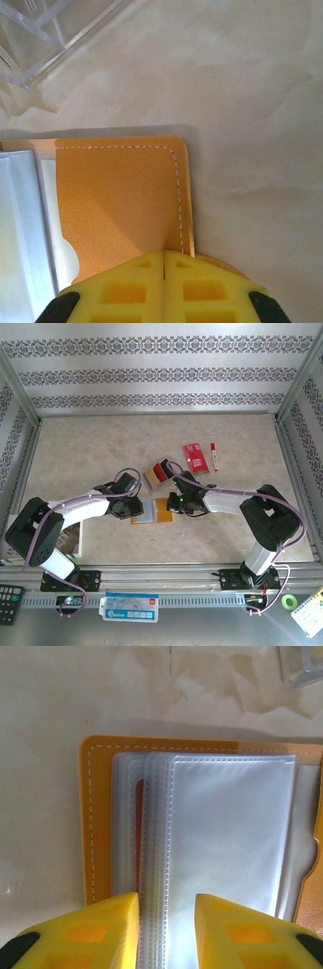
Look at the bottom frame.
left or right of the jaws: the red card located at x=137, y=841
Return JSON.
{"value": "left"}

Can you tell how far the red card located at x=137, y=841 is from the camera (centimetres)? Return JSON.
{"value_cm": 9.0}

